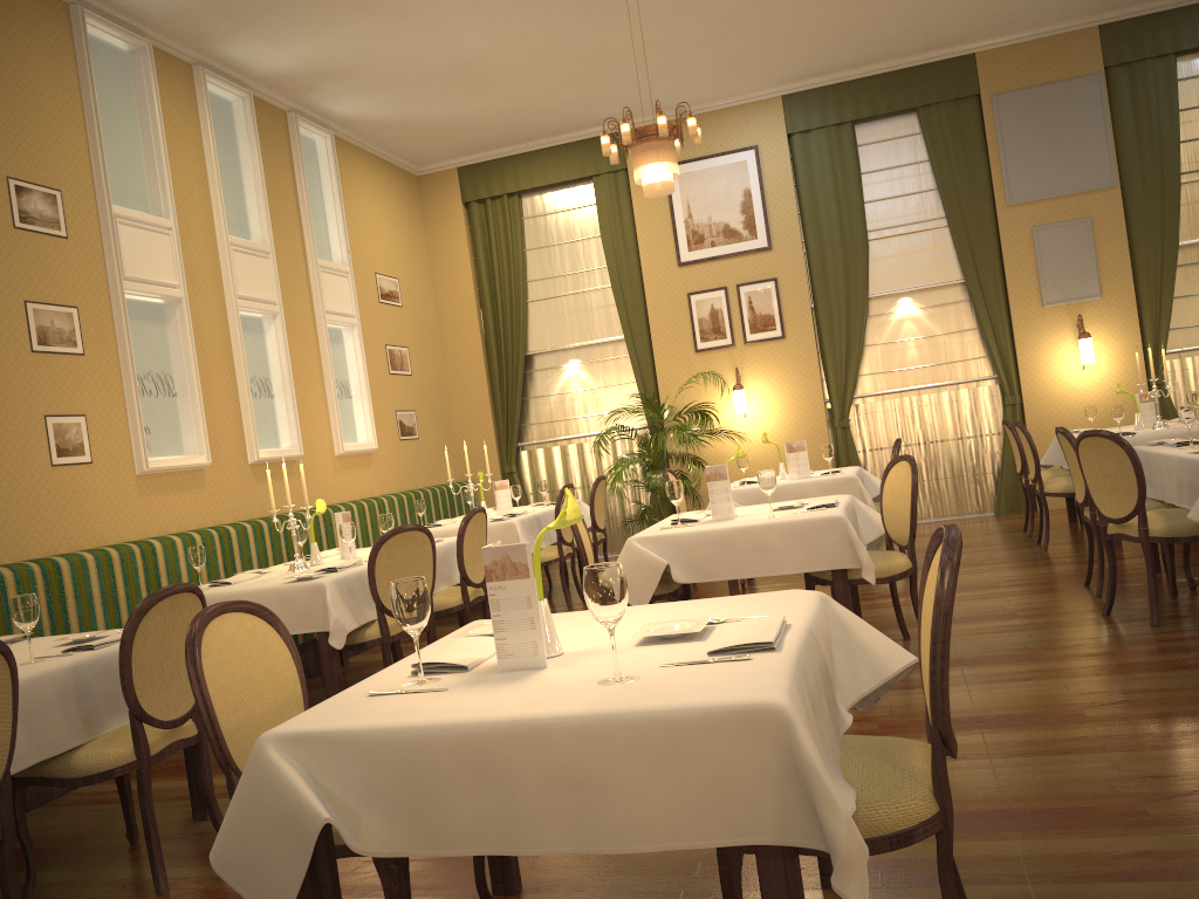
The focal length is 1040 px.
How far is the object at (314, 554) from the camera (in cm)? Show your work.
Edge pixels: (320, 498), (313, 565)
Physical size ≈ 38.3 cm
Size in the image = sqrt((320 - 313)^2 + (565 - 498)^2) = 67 px
Depth = focal length * physical size / size in the image = 1040 * 38.3 / 67 = 594.5 cm
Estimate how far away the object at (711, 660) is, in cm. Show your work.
Edge pixels: (661, 664), (751, 656)
Physical size ≈ 18.1 cm
Size in the image = sqrt((751 - 661)^2 + (664 - 656)^2) = 90 px
Depth = focal length * physical size / size in the image = 1040 * 18.1 / 90 = 209.2 cm
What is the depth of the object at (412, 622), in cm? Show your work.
Edge pixels: (408, 577), (421, 686)
Physical size ≈ 24.0 cm
Size in the image = sqrt((421 - 408)^2 + (686 - 577)^2) = 110 px
Depth = focal length * physical size / size in the image = 1040 * 24.0 / 110 = 226.9 cm
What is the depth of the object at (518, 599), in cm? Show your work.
Edge pixels: (505, 544), (523, 669)
Physical size ≈ 28.0 cm
Size in the image = sqrt((523 - 505)^2 + (669 - 544)^2) = 126 px
Depth = focal length * physical size / size in the image = 1040 * 28.0 / 126 = 231.1 cm
